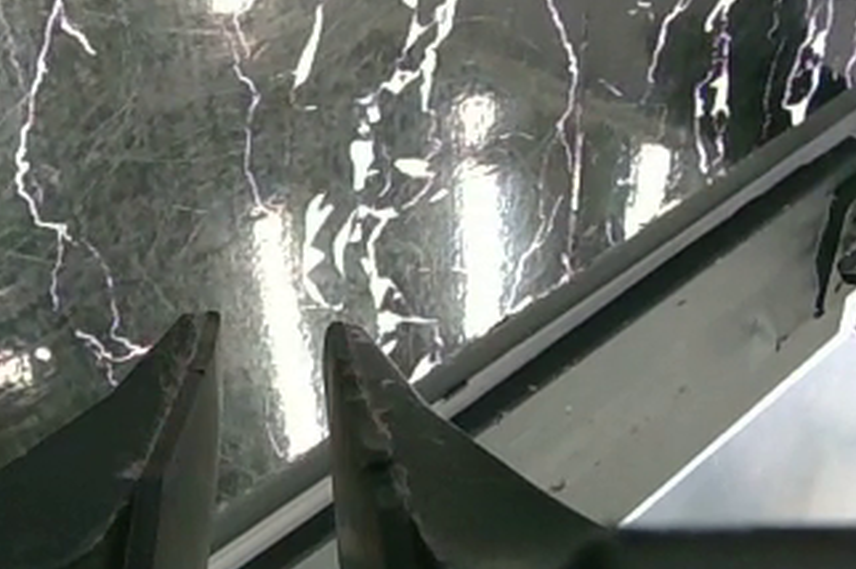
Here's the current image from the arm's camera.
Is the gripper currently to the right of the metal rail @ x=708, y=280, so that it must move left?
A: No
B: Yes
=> A
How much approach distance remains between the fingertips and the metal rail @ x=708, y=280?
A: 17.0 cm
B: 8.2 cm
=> A
